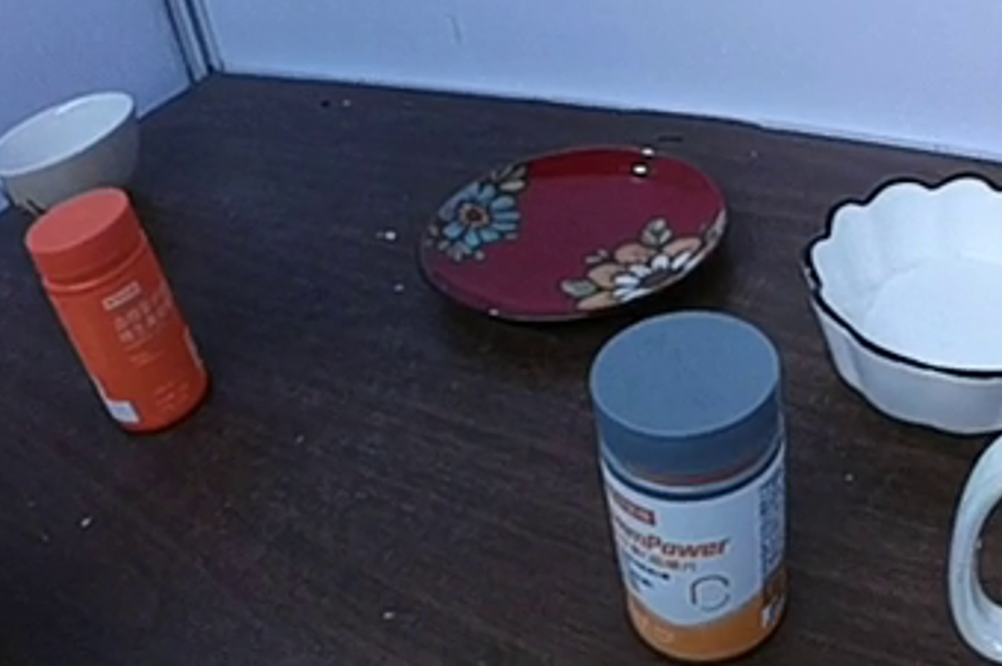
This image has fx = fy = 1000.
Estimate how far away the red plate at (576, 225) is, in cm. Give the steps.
Real size: about 15.7 cm
Opposite edges: (424, 272), (724, 197)
Apparent size = sqrt((724 - 424)^2 + (272 - 197)^2) = 309 px
Distance from the camera = focal length * real size / apparent size = 1000 * 15.7 / 309 = 50.8 cm
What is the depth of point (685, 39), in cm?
63.3
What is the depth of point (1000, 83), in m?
0.54
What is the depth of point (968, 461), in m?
0.36
